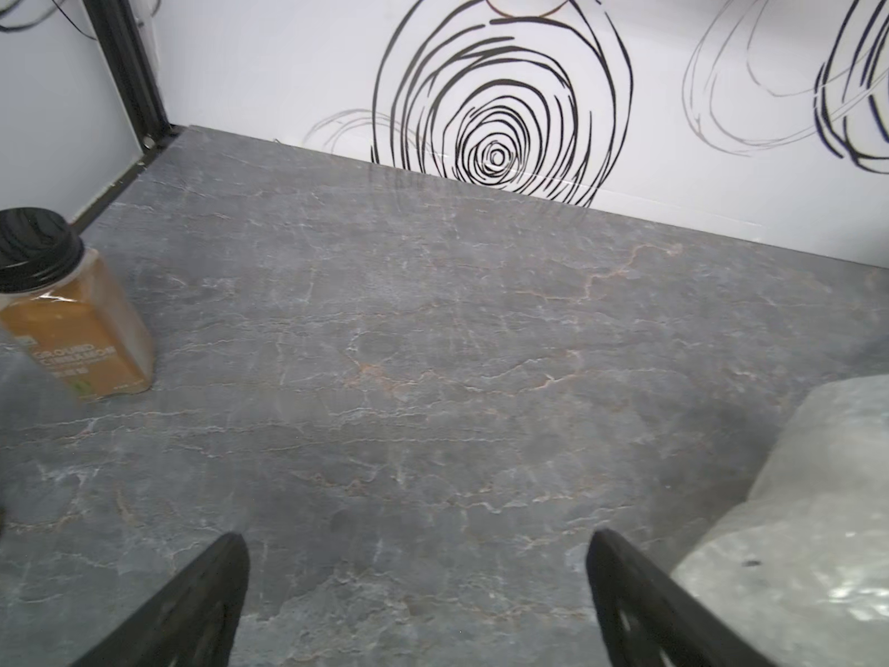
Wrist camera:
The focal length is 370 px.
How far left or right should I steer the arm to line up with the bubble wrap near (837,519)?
201 millimetres to the right
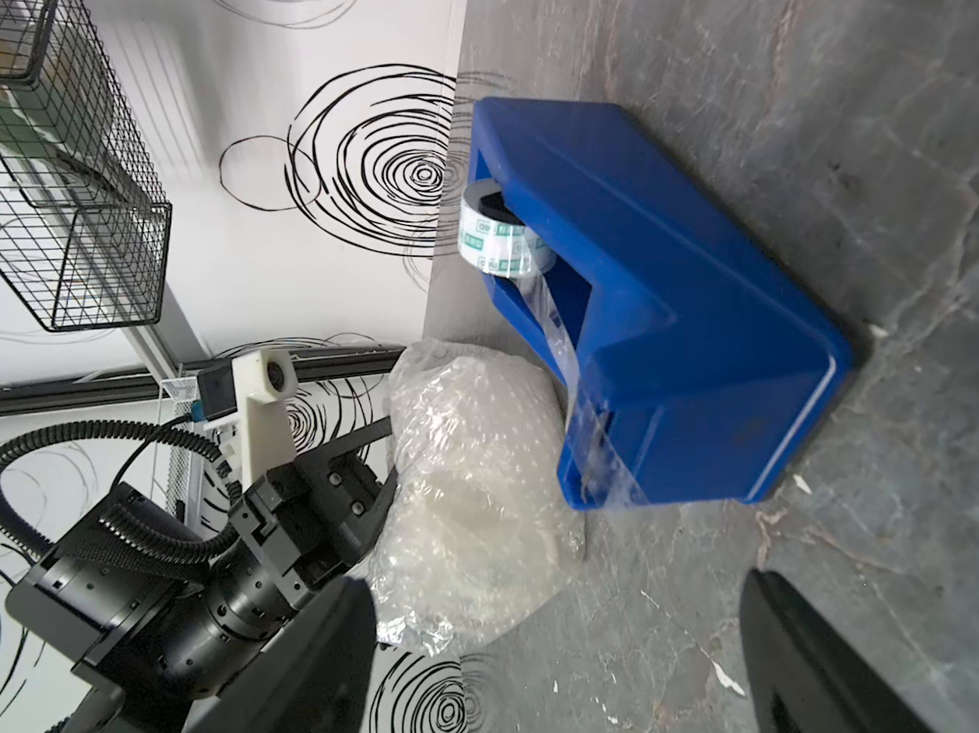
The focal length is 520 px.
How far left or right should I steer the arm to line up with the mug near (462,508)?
49 millimetres to the left
